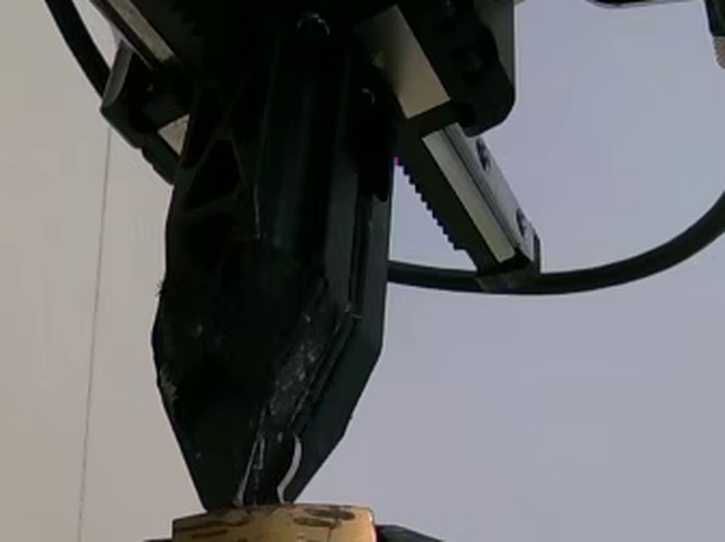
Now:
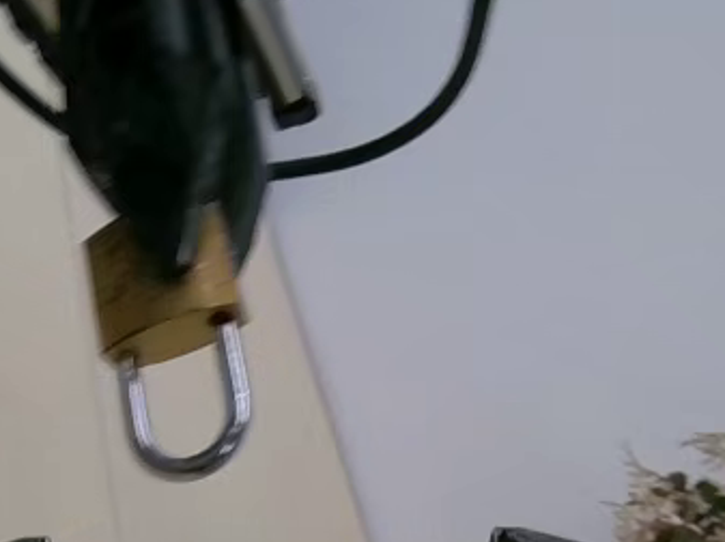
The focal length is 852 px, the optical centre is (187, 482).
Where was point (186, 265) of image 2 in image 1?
moved
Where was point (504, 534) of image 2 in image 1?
on the gripper
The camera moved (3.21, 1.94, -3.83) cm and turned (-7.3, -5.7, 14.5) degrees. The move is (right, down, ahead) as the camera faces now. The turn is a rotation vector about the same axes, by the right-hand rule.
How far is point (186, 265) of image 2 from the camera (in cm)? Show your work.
Match in image 1: it moved, so can't triangulate
Depth by eye ≈ 13.4 cm
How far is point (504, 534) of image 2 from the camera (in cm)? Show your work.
Match in image 1: it moves with the camera, so can't triangulate
Depth by eye ≈ 10.1 cm
